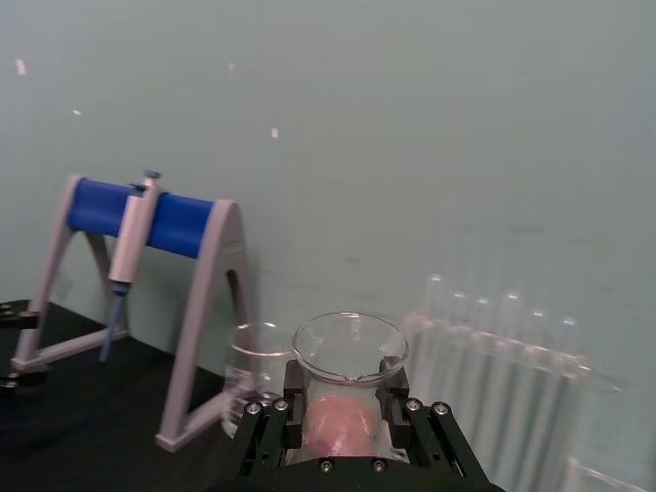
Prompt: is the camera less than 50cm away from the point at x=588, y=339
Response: Yes

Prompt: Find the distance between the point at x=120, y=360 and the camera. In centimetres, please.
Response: The point at x=120, y=360 sits about 61.3cm away.

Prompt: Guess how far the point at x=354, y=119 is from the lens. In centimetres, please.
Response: 46.2cm or so.

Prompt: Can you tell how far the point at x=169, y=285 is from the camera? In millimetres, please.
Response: 640mm.

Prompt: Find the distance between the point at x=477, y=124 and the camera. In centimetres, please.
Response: Roughly 40.0cm.

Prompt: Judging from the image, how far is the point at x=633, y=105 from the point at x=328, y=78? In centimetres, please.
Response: Around 30.0cm, point to point.

